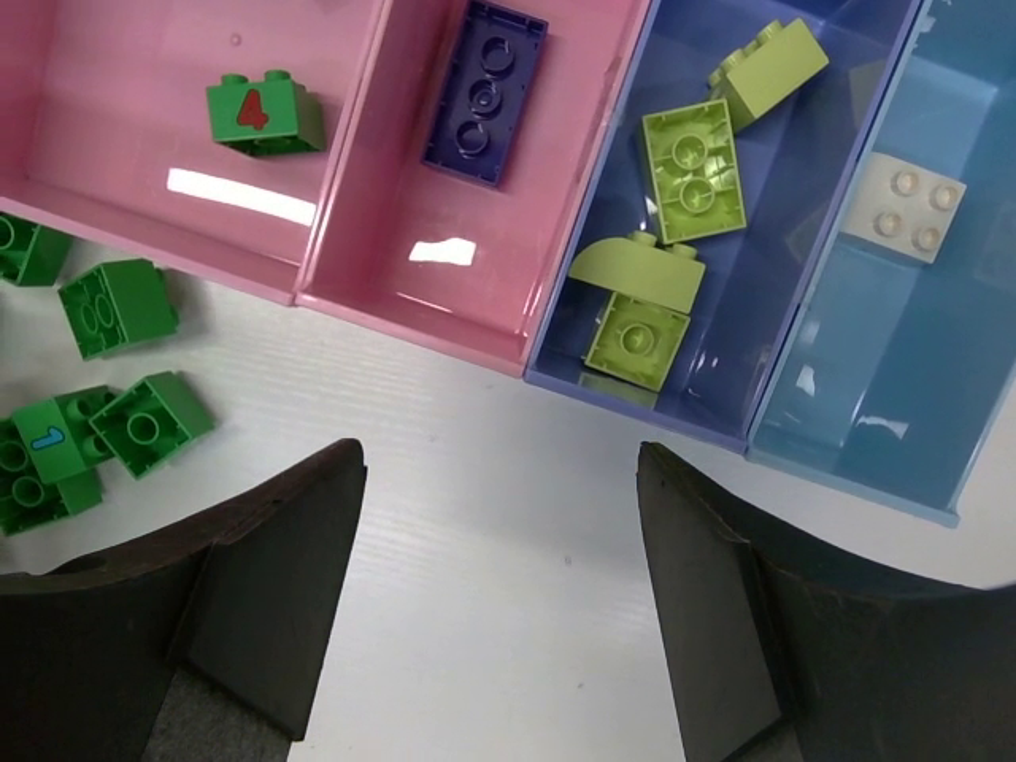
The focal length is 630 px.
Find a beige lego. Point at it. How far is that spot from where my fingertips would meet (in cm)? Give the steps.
Where the fingertips would meet: pixel (497, 456), depth ≈ 14.9 cm
Beige lego: pixel (905, 203), depth ≈ 23.3 cm
Forward = object depth − fingertip depth = 23.3 − 14.9 = 8.4 cm
Right of the fingertips ≈ 15.1 cm
Down from the fingertips ≈ -8.4 cm
Total distance = √(forward² + right² + down²) = √(8.4² + 15.1² + (-8.4)²) = 19.2 cm
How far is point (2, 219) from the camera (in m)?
0.240
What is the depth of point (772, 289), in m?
0.209
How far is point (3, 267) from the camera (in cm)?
24.4
